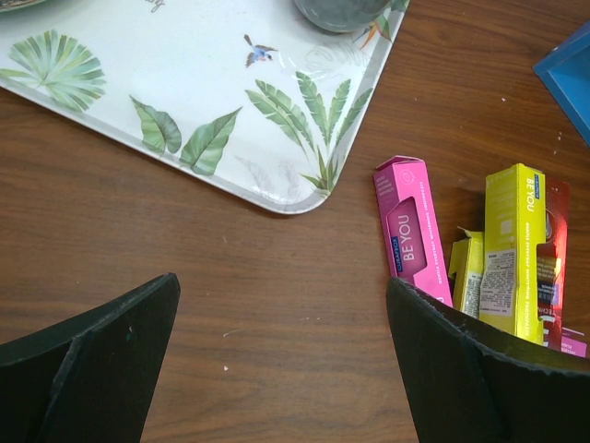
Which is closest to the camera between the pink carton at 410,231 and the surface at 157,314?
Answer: surface at 157,314
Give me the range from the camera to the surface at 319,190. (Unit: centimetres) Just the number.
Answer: 31.9
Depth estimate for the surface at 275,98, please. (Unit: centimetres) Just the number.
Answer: 32.2
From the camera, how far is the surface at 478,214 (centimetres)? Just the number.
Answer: 36.5
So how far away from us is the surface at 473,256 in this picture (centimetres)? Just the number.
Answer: 31.6
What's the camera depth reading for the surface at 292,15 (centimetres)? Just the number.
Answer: 33.6
